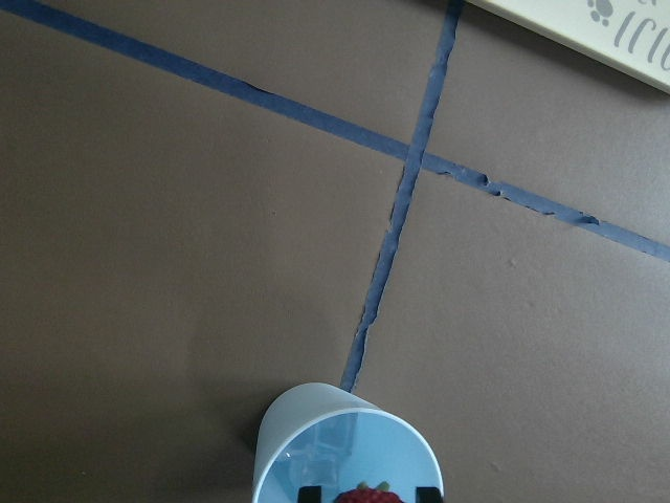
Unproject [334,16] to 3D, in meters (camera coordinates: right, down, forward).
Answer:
(-0.001, -0.133, 0.273)

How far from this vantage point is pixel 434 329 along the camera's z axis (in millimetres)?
288

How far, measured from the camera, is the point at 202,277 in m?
0.26

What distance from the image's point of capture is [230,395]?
25.8cm

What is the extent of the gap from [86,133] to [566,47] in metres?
0.29

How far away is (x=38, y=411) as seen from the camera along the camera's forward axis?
0.772 feet

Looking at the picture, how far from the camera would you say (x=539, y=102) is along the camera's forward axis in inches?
12.04

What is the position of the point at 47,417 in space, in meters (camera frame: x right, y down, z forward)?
(-0.140, 0.080, 0.236)

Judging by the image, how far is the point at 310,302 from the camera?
0.883 ft

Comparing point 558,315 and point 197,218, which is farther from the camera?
point 558,315

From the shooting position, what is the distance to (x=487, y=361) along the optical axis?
29.6cm

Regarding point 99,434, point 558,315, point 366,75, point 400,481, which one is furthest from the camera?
point 558,315

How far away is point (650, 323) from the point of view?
0.33 meters

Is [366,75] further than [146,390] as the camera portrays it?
Yes

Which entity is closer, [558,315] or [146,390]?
[146,390]

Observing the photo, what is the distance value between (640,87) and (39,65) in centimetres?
36.1

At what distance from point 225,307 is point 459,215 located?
0.478ft

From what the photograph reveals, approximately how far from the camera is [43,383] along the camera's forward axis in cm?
23.6

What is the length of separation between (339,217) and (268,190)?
4.2 cm

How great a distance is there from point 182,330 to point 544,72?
267 millimetres

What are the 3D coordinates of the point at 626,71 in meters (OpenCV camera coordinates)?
(0.190, -0.119, 0.317)

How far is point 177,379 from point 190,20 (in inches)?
7.35

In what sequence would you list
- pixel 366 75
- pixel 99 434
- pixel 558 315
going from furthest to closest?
1. pixel 558 315
2. pixel 366 75
3. pixel 99 434
